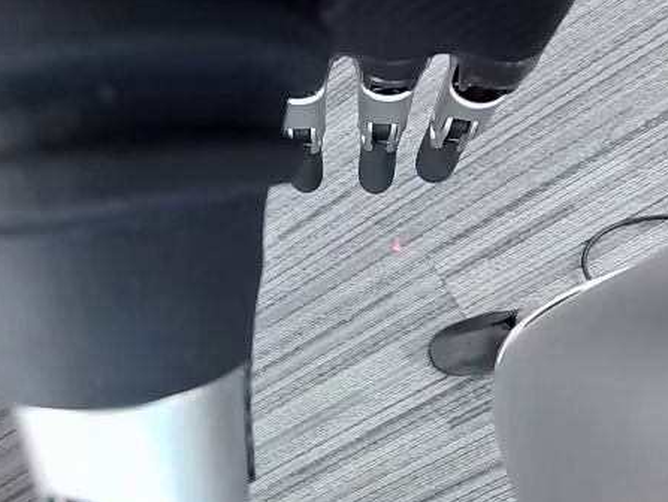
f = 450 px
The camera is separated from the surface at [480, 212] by 25 in.
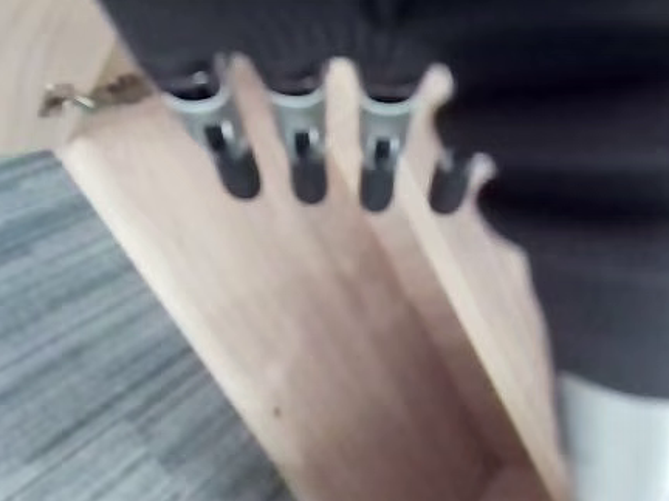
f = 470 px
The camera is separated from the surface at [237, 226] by 27 in.
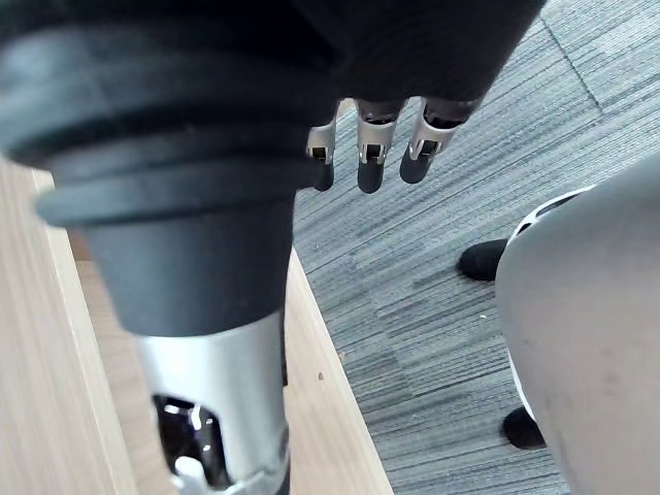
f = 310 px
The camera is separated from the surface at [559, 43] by 21 in.
